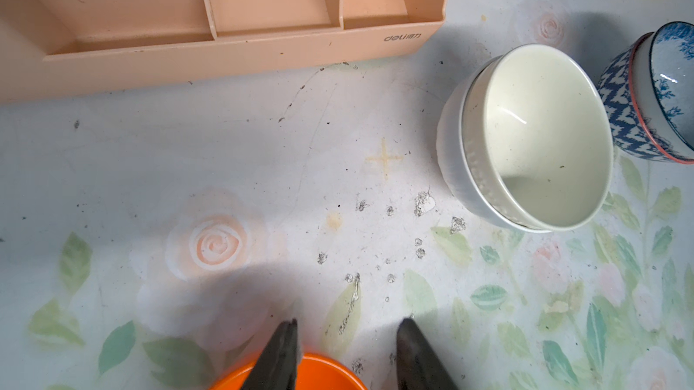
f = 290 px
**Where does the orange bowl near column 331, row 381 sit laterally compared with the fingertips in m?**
Centering the tool tip on the orange bowl near column 331, row 381 calls for a sideways translation of 0.009 m to the left.

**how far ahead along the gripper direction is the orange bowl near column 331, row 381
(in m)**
Looking down the gripper's axis, the fingertips are behind the orange bowl near column 331, row 381 by 0.025 m.

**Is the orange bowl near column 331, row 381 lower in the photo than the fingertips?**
Yes.

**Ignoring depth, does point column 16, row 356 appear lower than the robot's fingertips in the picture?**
Yes.

